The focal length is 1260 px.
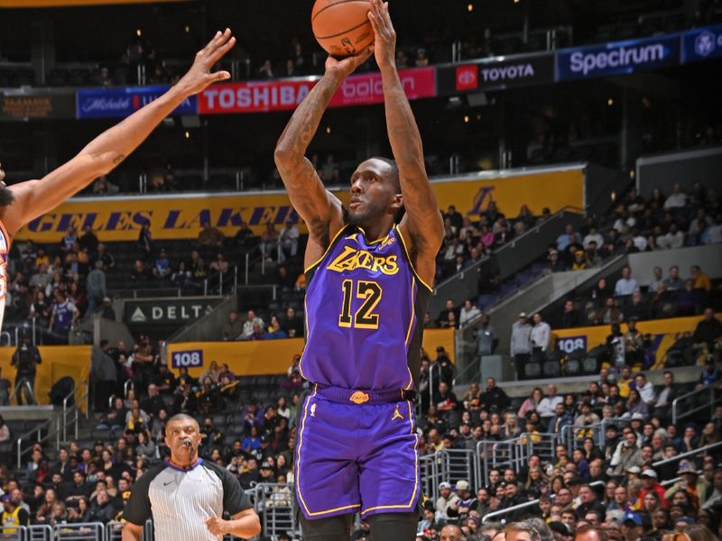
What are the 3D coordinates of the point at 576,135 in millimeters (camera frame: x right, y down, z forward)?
(5890, -3692, 34594)

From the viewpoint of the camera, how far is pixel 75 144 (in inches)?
1497

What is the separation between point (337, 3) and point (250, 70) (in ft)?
96.6

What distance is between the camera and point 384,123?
35625 mm

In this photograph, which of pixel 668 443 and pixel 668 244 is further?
pixel 668 244

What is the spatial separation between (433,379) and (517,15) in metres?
15.9

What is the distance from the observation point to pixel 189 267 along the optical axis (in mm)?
31906

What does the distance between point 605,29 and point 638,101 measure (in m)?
2.10

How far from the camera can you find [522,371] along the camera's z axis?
78.4 feet

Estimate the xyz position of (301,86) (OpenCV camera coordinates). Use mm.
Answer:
(-1549, -4836, 33125)

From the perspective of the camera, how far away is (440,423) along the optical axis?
827 inches

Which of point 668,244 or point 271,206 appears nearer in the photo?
point 668,244

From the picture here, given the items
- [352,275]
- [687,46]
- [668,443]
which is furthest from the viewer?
[687,46]

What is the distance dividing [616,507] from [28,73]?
84.4 ft

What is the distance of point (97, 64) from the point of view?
36.8 metres

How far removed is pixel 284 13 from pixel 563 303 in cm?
1491

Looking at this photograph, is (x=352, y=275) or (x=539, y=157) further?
(x=539, y=157)

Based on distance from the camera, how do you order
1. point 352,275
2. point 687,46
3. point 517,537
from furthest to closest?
point 687,46, point 517,537, point 352,275

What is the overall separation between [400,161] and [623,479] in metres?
10.8

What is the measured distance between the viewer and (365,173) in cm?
611

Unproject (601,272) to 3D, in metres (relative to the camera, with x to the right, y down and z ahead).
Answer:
(4.99, 0.05, 26.23)

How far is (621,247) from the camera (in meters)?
26.6

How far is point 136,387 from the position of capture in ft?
85.0
